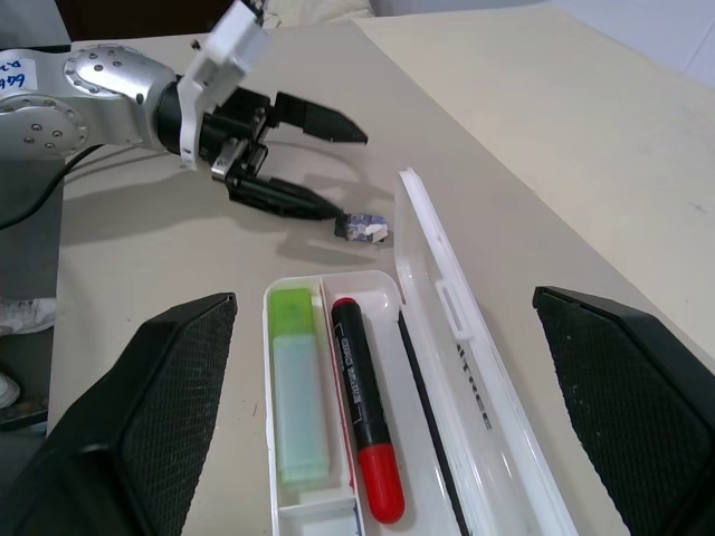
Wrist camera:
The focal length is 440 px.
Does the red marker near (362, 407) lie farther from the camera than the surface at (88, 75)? no
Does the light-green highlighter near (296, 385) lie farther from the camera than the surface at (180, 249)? no
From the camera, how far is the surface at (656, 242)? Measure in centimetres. 34.4 cm
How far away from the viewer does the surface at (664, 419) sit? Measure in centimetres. 6.2 cm
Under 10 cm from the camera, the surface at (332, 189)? no
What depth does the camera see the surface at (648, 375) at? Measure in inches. 2.6 in
